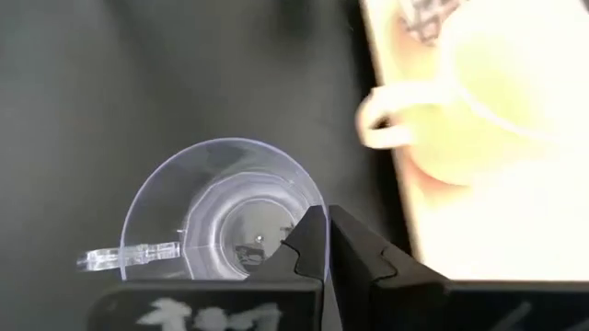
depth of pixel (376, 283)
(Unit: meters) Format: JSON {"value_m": 0.057}
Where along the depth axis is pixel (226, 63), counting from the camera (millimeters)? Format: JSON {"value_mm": 315}
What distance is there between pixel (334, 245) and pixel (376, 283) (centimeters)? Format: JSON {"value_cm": 3.1}
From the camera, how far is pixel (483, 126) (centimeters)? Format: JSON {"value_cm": 14.4}
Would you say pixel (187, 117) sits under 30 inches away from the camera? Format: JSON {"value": true}
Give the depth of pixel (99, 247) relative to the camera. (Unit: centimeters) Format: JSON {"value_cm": 24.9}
